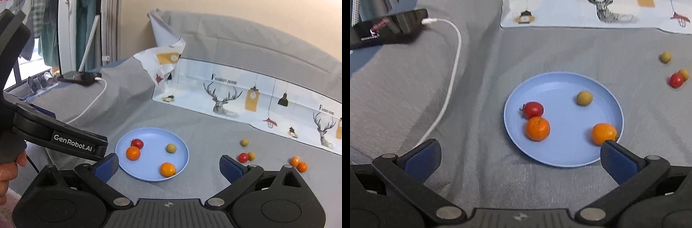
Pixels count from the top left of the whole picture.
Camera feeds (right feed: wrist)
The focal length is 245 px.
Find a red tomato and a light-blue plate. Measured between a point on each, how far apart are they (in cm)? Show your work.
Red tomato: at (533, 110), depth ≈ 39.9 cm
Light-blue plate: at (562, 122), depth ≈ 40.3 cm
Gap in the image plane ≈ 5.4 cm
Depth gap = 40.3 − 39.9 = 0.4 cm
Straight-line distance = √(gap in the image plane² + depth gap²) = √(5.4² + 0.4²) = 5.4 cm
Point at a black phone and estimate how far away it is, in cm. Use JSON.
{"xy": [381, 30], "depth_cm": 32.2}
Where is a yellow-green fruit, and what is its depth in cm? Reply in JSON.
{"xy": [584, 98], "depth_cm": 42.0}
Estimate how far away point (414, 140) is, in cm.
24.3
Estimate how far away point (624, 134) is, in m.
0.383
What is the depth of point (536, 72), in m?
0.505
